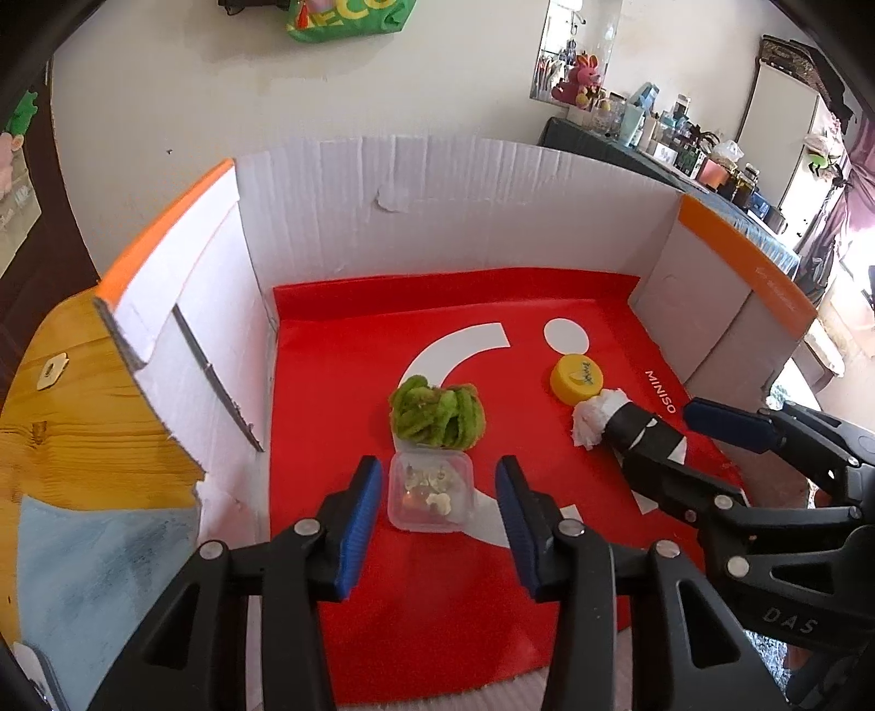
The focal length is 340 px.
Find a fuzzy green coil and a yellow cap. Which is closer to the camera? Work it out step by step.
Fuzzy green coil: at (448, 418), depth: about 13.0 cm
Yellow cap: at (575, 378), depth: about 17.0 cm
Depths: 13.0 < 17.0
Answer: fuzzy green coil
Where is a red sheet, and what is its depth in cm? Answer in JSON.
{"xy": [438, 616], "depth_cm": 10.4}
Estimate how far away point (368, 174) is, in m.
0.137
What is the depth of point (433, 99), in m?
0.783
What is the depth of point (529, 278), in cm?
20.4
